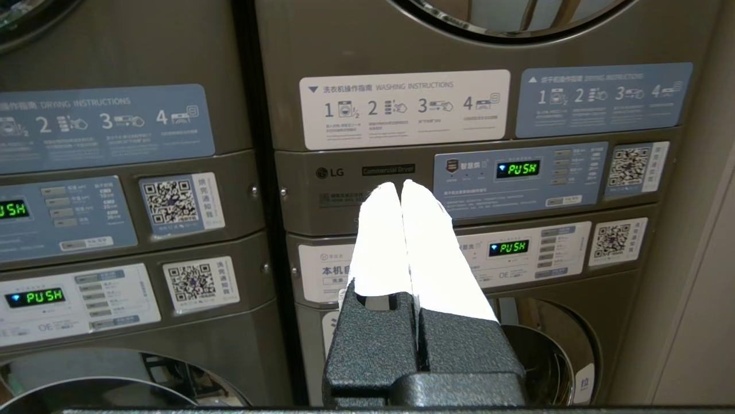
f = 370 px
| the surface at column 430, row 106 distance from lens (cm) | 50.7 |
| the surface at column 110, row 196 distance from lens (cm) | 49.7 |
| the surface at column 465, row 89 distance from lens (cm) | 50.4 |
